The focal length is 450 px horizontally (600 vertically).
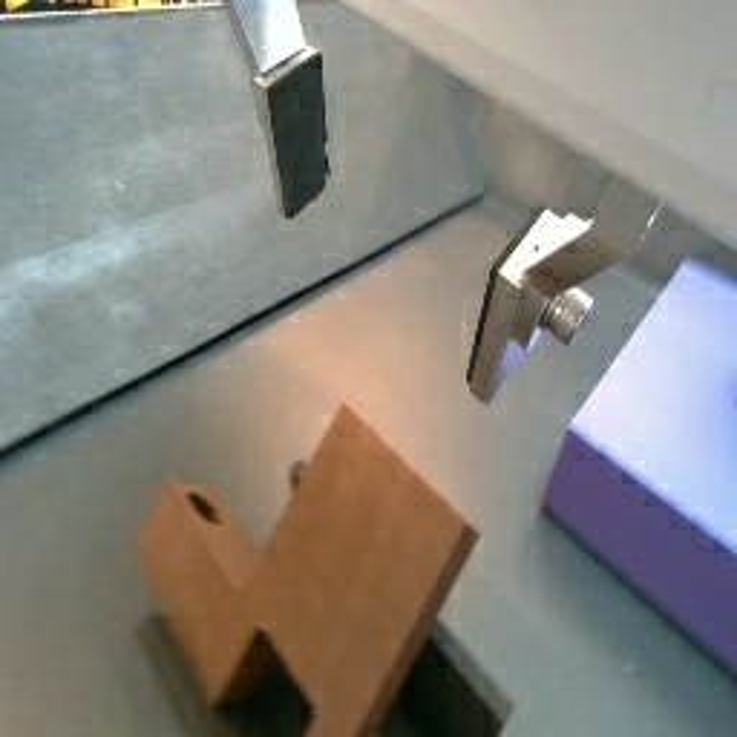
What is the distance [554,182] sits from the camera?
505mm

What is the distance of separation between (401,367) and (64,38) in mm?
302

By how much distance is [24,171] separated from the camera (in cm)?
29.3

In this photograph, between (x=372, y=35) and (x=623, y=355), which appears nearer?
(x=623, y=355)

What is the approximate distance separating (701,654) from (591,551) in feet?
0.194

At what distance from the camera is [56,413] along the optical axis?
0.913 ft

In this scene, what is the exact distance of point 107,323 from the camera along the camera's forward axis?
30.3cm

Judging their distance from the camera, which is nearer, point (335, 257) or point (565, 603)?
point (565, 603)

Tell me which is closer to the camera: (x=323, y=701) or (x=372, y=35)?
(x=323, y=701)

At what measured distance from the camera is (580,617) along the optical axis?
236mm

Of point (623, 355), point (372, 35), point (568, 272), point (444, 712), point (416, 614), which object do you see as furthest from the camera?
point (372, 35)

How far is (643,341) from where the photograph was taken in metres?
0.300

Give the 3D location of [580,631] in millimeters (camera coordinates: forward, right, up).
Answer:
(231, 114, -103)

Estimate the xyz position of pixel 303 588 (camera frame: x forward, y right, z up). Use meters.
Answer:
(0.167, -0.021, -0.062)

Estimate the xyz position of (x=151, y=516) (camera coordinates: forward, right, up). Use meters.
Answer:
(0.204, -0.096, -0.051)

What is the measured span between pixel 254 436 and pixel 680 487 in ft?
0.790

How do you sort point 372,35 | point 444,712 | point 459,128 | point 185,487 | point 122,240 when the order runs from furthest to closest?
point 459,128
point 372,35
point 122,240
point 185,487
point 444,712

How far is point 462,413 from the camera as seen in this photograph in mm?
324

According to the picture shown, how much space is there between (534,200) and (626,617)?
1.260 ft

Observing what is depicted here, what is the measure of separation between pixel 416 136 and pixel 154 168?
289 millimetres

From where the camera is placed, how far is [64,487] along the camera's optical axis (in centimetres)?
25.7

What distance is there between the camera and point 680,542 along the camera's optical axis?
0.717 ft

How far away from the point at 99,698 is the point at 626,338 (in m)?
0.430
